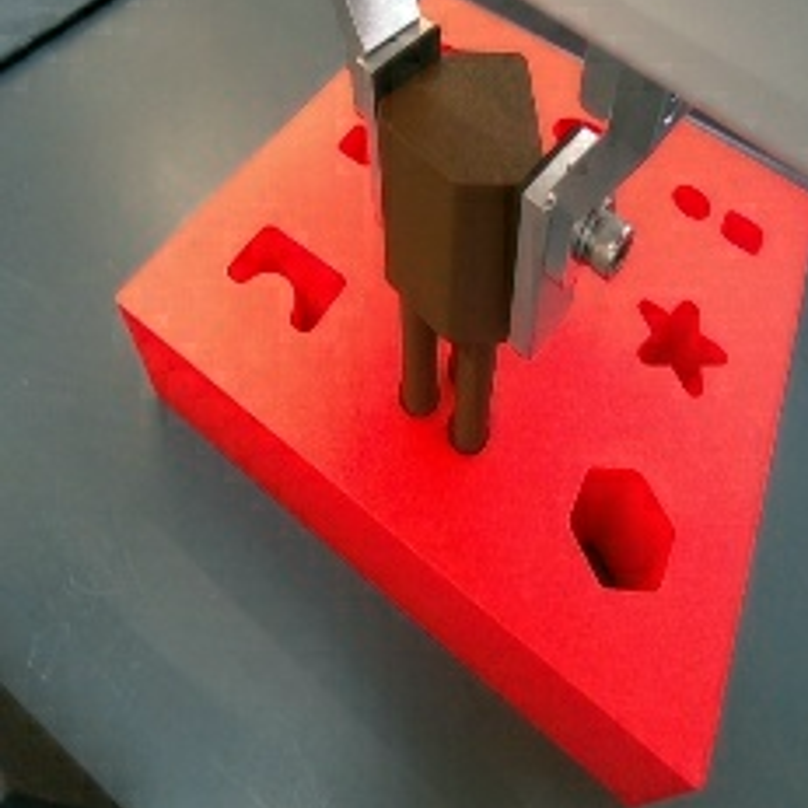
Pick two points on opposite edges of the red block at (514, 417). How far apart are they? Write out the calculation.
Actual span ≈ 23.9 cm
Edges: (374, 579), (744, 154)
Apparent span = sqrt((744 - 374)^2 + (579 - 154)^2) = 563 px
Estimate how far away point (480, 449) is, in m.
0.186
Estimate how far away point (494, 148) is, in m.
0.119
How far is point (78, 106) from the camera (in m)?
0.315
